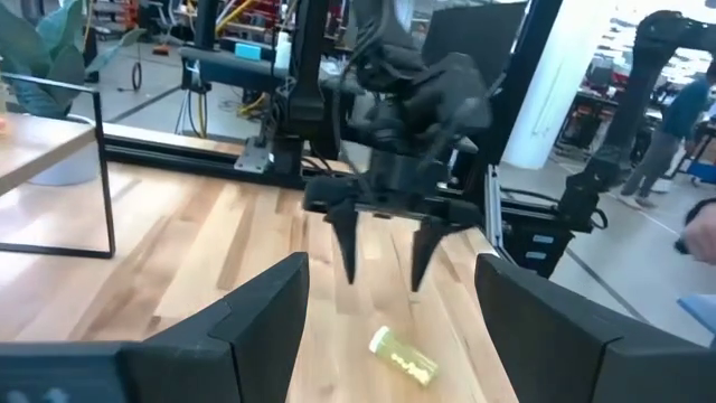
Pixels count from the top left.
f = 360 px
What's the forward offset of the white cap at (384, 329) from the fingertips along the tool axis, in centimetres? Approx. 21.4 centimetres
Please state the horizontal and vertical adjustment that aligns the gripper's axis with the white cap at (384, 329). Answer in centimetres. Right by 1.3 centimetres, down by 19.5 centimetres
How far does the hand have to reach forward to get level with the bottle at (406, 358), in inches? Approx. 7.2 inches
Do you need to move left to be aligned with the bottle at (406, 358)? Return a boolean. False
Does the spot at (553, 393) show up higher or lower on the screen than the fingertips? Lower
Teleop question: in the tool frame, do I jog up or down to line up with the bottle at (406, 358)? Down
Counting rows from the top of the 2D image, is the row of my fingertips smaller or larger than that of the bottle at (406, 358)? Smaller
